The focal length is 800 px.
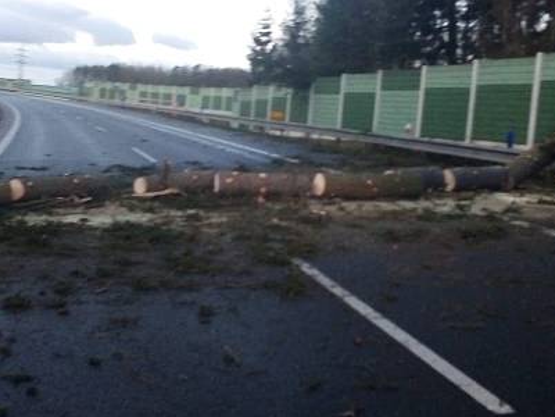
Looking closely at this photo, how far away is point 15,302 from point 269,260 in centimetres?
269

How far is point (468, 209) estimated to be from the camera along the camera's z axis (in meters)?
11.7

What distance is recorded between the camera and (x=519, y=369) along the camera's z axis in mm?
4939

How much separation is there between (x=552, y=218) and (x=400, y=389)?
23.6 feet

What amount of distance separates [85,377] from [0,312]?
1.77 meters

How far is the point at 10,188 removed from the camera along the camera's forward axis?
11.5 metres

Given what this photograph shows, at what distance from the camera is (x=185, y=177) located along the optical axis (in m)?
12.6

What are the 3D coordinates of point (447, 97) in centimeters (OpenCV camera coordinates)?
(521, -338, 2400)

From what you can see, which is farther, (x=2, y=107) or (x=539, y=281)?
(x=2, y=107)

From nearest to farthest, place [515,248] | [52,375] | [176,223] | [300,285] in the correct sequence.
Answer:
[52,375]
[300,285]
[515,248]
[176,223]

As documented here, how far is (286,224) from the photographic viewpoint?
34.6 ft

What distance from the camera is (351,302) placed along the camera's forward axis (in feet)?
21.8

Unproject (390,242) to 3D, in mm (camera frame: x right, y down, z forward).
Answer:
(1347, 403, 9385)

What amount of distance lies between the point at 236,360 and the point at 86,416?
115 cm

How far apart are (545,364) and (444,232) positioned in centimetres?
501

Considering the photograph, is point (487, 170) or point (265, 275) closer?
point (265, 275)

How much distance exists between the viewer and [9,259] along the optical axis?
841 centimetres

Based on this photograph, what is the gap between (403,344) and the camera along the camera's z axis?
18.0ft

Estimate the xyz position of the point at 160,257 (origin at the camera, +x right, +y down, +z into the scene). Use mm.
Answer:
(-1220, 514, 8459)

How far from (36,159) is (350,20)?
30.6 metres

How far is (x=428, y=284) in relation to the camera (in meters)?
7.26

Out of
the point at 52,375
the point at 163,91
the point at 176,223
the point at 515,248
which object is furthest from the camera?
the point at 163,91
